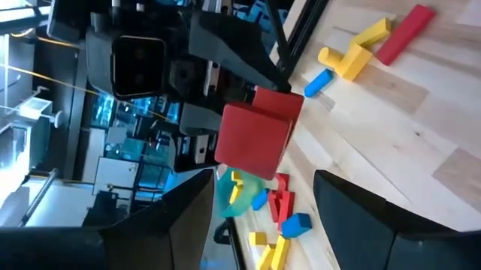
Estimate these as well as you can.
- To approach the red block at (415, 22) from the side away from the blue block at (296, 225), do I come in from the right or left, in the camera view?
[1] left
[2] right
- [2] right
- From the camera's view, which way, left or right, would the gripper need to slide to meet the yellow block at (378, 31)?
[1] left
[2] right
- [2] right
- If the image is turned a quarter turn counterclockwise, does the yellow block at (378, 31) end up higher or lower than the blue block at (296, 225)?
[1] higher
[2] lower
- [1] higher
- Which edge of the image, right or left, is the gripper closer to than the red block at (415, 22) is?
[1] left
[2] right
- [1] left
